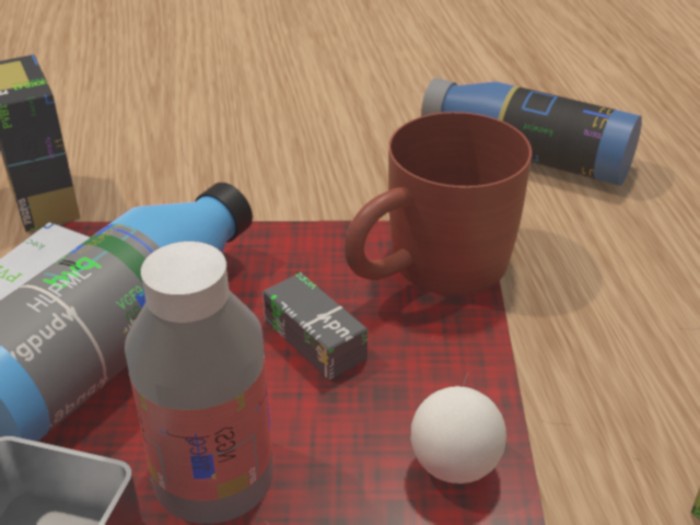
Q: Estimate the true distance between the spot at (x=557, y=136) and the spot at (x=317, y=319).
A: Around 0.206 metres.
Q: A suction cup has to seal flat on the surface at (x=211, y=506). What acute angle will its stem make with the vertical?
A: Around 90 degrees.
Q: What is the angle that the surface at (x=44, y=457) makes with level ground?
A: Around 90 degrees.
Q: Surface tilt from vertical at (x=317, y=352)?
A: Around 0 degrees.
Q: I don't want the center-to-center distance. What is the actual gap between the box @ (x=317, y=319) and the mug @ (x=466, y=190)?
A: Around 0.017 metres.
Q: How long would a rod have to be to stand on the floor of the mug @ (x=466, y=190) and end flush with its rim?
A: Around 0.065 metres.
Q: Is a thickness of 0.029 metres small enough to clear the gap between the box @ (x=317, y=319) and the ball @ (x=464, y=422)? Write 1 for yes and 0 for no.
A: 1
